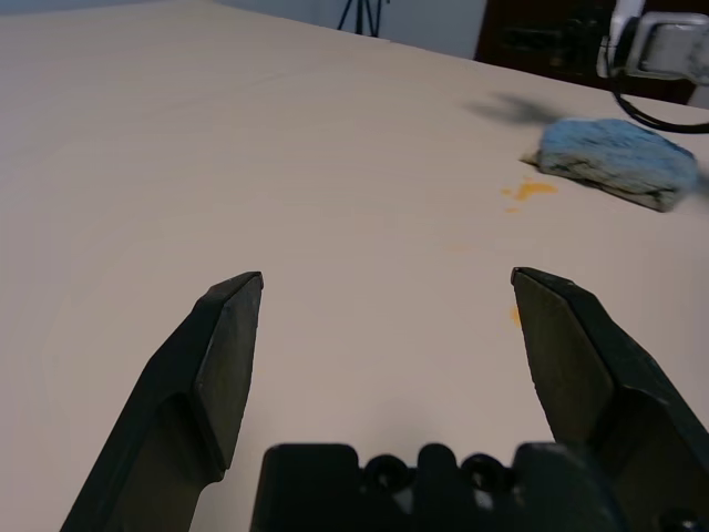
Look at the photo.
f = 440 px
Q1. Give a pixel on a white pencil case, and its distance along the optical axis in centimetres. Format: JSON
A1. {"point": null, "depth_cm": null}

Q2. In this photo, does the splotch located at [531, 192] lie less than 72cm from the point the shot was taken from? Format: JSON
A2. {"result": true}

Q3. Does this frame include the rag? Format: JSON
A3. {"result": true}

